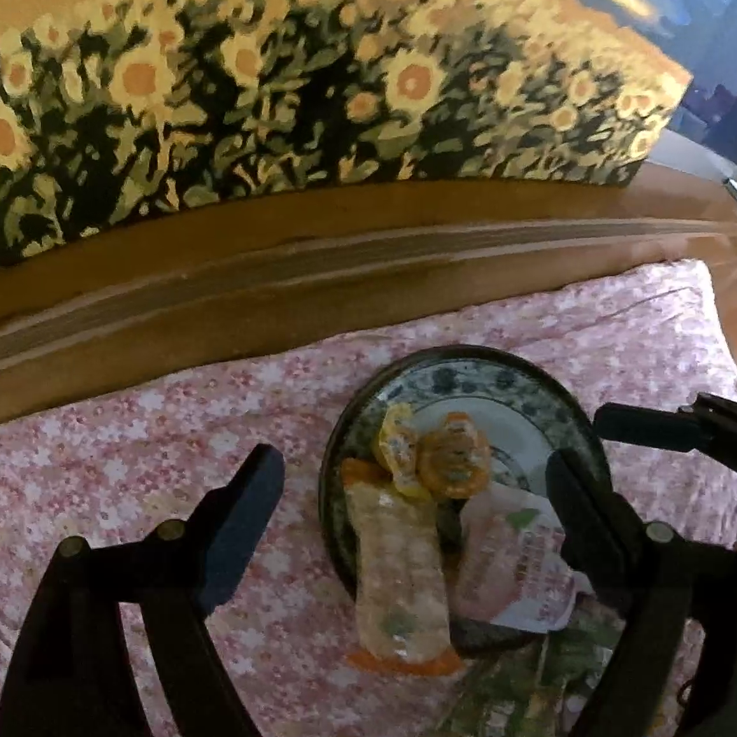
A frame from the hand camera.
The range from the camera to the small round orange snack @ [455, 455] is 19 centimetres.
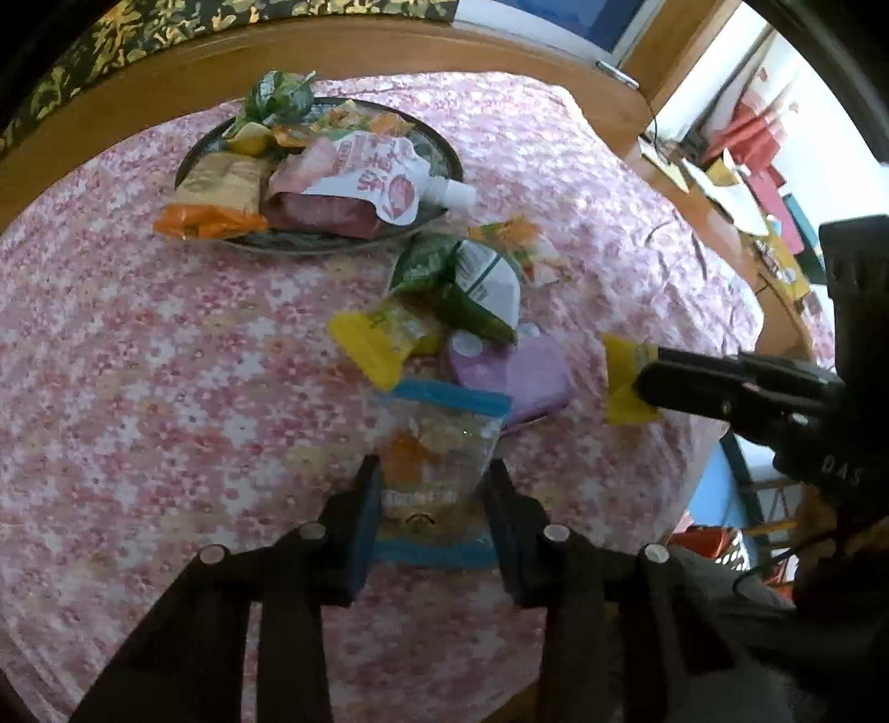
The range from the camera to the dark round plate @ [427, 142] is 20 centimetres.
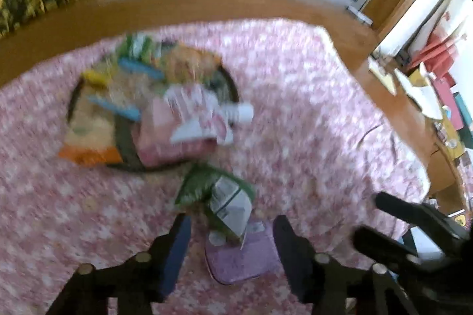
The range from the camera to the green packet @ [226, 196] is 14 centimetres.
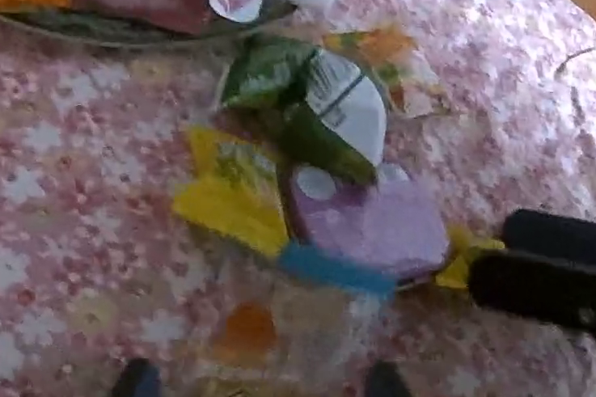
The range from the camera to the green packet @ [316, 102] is 15 centimetres.
